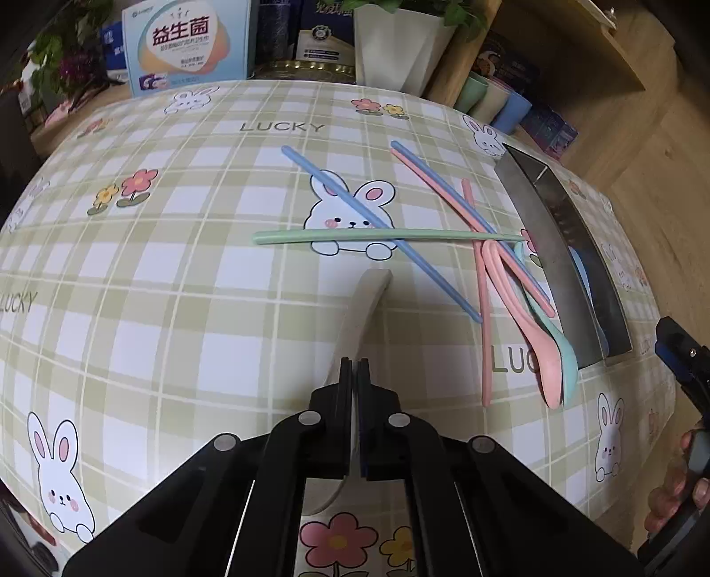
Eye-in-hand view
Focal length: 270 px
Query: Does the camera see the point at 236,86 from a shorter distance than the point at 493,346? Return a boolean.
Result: false
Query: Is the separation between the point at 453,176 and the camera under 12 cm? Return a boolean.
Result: false
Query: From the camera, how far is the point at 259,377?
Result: 13.7 cm
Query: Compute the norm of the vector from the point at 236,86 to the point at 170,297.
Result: 36.3 cm
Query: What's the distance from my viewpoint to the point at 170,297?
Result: 14.5 cm
